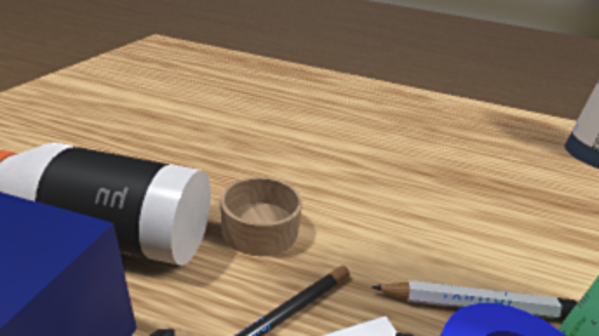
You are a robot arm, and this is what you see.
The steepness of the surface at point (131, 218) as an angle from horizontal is 62°.
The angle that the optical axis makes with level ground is 32°.
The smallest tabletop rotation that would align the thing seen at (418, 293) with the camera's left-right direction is 4°.
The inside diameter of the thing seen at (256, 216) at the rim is 4.0 cm.
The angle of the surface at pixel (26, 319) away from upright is 1°.
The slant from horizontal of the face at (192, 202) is 90°.
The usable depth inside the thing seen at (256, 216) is 1.8 cm.
